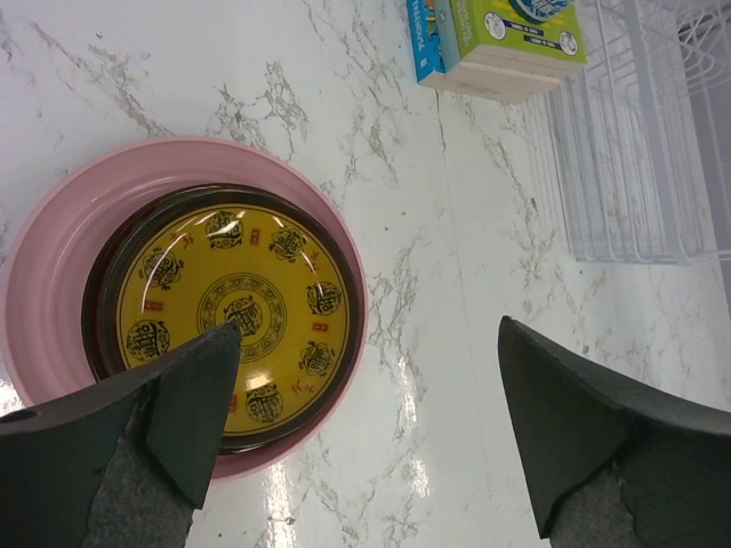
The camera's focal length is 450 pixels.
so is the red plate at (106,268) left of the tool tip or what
Yes.

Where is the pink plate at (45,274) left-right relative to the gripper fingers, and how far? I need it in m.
Something like 0.162 m left.

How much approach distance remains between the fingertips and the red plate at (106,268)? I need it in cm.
6.9 cm from the fingertips.

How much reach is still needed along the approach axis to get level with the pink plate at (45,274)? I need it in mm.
Something like 61 mm.

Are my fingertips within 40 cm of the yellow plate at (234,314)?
Yes.

